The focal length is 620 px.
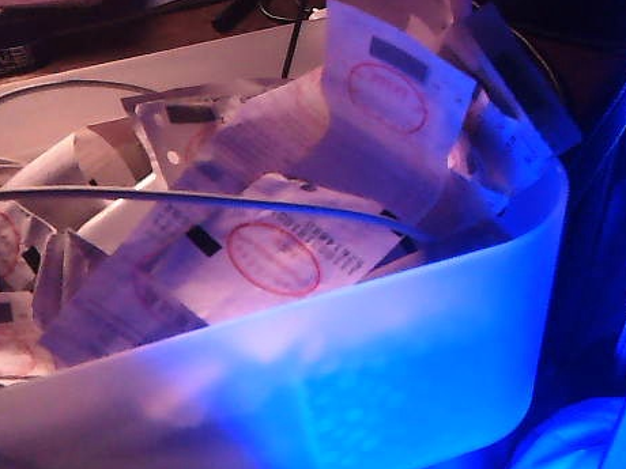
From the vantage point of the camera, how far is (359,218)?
0.585 feet

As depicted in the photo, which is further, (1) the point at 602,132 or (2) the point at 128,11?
(2) the point at 128,11

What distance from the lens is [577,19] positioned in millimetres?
419

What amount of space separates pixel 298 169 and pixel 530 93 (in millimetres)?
72

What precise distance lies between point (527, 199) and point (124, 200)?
12.4 cm

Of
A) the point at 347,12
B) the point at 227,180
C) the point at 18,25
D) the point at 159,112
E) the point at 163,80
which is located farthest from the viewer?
the point at 18,25

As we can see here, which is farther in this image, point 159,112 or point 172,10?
point 172,10

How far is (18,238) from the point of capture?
8.19 inches

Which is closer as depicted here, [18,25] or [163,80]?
[163,80]

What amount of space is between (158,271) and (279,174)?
4.7 centimetres

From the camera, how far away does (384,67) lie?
0.550ft

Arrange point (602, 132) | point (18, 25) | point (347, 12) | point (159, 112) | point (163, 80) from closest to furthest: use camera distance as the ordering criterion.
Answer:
point (347, 12) → point (159, 112) → point (602, 132) → point (163, 80) → point (18, 25)

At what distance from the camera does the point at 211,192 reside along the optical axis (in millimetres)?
187

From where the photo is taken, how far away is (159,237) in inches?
7.01

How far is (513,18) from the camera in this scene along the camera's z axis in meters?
0.427

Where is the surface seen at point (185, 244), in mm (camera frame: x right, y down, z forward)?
(-36, 3, 177)

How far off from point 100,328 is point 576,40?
34.3 cm

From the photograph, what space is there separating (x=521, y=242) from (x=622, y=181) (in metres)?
0.262

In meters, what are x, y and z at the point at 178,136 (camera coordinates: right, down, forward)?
(-0.045, -0.033, 0.213)

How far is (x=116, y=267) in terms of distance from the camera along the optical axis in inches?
6.93

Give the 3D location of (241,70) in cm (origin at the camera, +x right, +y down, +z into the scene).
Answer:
(-4.8, -11.2, 42.9)

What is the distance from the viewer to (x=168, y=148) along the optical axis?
211 millimetres

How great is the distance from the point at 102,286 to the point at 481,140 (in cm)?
11.1
